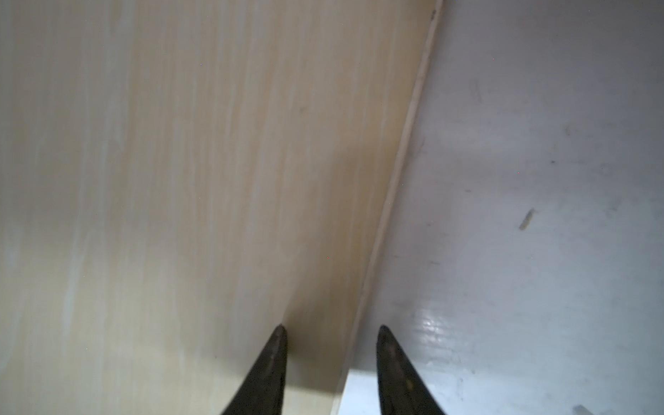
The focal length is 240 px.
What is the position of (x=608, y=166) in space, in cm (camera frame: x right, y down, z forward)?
(9.1, -1.3, 7.9)

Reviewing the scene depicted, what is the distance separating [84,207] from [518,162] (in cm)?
16.2

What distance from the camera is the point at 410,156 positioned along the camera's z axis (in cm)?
8.4

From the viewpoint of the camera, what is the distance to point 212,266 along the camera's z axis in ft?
0.305

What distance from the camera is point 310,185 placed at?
86 millimetres

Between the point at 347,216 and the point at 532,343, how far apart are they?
8.1 centimetres

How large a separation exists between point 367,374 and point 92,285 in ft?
0.383

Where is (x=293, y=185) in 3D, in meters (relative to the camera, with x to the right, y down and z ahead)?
(-0.014, -0.007, 0.087)

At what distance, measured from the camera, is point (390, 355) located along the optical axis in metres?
0.079

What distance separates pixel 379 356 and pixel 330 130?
79 mm

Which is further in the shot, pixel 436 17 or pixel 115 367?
pixel 115 367

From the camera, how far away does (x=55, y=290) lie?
0.101 metres

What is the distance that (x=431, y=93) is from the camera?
8.0 cm

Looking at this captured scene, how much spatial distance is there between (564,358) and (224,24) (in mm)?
164

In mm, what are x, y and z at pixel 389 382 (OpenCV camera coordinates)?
(18, 51, 76)

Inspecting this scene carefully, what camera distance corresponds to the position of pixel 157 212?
3.62 inches

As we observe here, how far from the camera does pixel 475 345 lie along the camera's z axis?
0.092 meters

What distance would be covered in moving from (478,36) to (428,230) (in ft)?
0.203

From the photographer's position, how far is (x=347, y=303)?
0.091m

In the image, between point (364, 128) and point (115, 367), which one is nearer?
point (364, 128)
